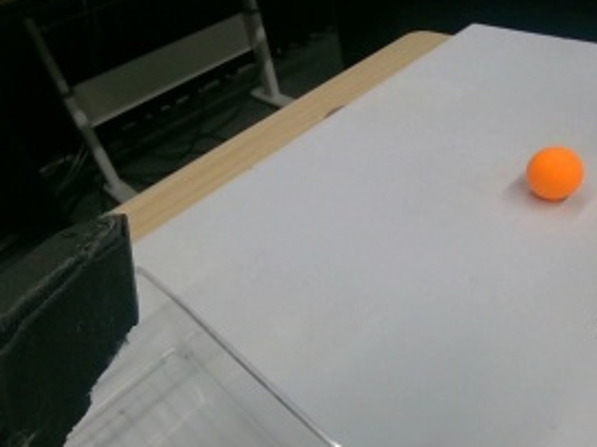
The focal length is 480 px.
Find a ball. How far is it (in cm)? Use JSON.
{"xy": [556, 170], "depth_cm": 35.2}
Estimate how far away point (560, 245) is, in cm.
34.1
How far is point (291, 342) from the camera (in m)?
0.31
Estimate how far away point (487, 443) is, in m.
0.25
